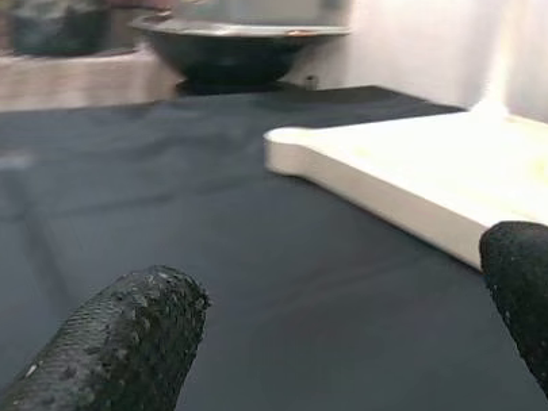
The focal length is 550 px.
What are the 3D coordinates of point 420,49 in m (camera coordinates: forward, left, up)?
(0.919, -0.248, 0.265)

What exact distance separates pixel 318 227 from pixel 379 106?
468 millimetres

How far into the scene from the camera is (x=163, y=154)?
57.3cm

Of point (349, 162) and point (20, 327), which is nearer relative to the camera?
point (20, 327)

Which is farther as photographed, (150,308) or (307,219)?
(307,219)

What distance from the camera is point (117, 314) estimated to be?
0.259 feet

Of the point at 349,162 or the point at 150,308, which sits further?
the point at 349,162

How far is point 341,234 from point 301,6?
0.718 m

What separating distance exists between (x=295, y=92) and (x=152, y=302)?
842 mm

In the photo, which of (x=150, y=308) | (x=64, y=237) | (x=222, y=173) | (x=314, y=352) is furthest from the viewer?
(x=222, y=173)

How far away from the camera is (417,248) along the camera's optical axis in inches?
15.76

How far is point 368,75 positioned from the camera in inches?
40.89

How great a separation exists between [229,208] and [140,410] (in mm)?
379

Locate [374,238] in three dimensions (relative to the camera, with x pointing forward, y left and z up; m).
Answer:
(0.412, -0.077, -0.025)

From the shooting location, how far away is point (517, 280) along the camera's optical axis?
0.088 meters

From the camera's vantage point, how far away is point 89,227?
411 millimetres

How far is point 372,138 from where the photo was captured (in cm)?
56.5

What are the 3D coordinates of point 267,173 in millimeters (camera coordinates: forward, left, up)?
(536, 5, 31)

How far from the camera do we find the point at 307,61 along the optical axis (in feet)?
3.729

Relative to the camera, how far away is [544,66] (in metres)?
0.732

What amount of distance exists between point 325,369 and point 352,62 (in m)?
0.889

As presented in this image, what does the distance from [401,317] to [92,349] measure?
267 mm

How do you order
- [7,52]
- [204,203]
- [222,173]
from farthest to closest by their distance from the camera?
[7,52] > [222,173] > [204,203]
